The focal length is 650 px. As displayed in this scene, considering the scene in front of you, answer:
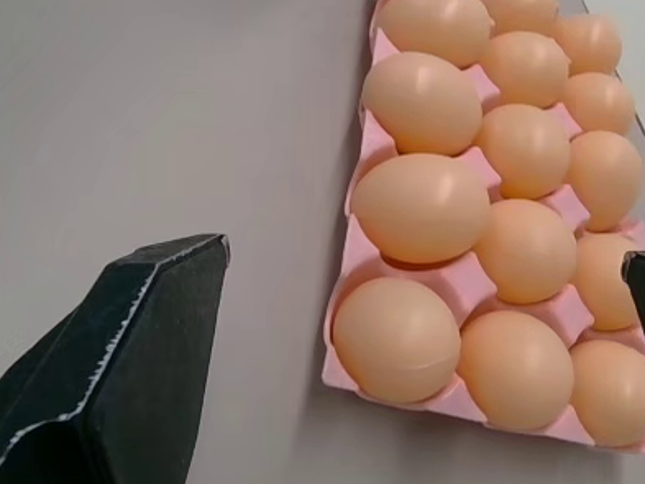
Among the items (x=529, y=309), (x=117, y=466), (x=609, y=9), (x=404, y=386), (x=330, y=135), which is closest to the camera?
(x=117, y=466)

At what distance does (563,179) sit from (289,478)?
154 mm

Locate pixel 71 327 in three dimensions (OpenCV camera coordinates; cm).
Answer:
(-2.5, 0.9, 6.8)

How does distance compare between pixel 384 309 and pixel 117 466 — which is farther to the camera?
pixel 384 309

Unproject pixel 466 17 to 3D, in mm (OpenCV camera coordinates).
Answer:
(60, -94, 264)

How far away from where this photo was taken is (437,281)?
0.219 metres

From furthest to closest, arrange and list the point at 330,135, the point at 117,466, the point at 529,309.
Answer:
the point at 330,135 → the point at 529,309 → the point at 117,466

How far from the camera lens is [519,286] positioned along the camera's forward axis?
0.225 meters

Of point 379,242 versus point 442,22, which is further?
point 442,22

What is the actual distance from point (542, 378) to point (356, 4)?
202 mm

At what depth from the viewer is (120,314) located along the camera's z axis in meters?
0.069

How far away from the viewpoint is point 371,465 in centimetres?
21.3

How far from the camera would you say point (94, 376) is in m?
0.063

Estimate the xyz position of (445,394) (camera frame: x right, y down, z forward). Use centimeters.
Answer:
(3.9, 4.7, 20.1)

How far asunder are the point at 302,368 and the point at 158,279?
5.90 inches

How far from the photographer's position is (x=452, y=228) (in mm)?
216

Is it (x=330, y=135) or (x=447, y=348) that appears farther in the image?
(x=330, y=135)

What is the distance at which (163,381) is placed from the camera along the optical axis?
77 mm

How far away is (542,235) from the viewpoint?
226mm

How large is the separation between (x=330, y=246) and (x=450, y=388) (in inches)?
2.88

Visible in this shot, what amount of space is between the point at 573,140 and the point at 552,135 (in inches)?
1.32

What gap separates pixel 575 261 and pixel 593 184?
0.146 feet

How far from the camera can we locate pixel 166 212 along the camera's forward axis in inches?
8.93
